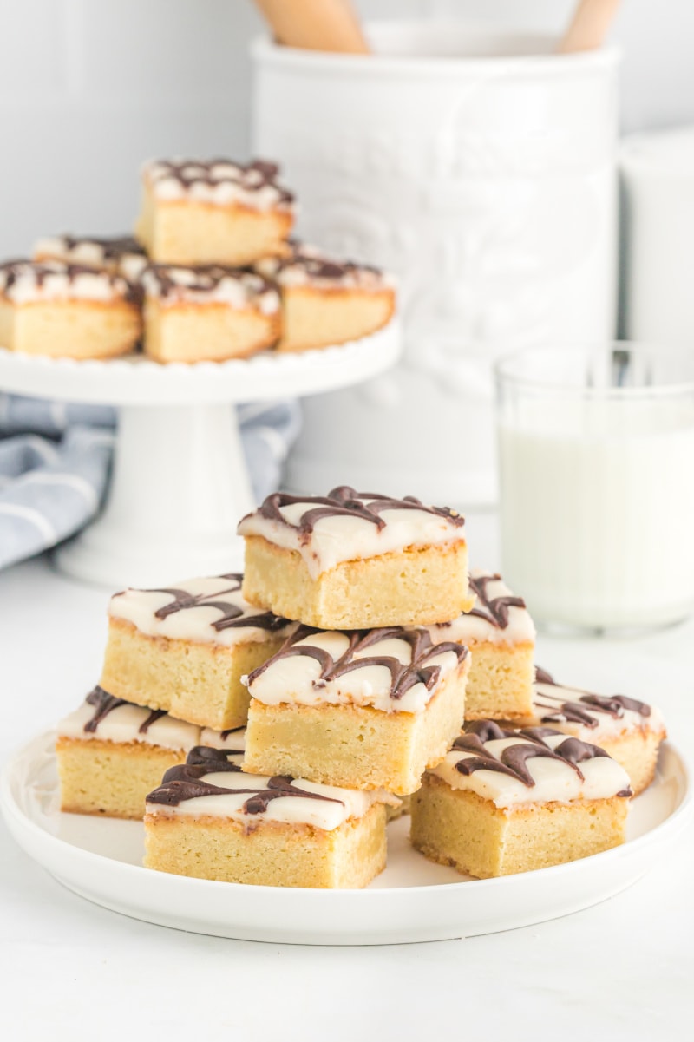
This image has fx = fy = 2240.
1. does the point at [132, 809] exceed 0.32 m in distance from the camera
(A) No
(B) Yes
B
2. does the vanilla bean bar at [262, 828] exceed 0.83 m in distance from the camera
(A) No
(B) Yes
A
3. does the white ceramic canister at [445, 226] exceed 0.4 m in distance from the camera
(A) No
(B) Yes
B
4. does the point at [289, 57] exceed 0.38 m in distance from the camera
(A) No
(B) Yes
B
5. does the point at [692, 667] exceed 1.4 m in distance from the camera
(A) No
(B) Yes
A
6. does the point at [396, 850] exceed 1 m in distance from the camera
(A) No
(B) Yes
A
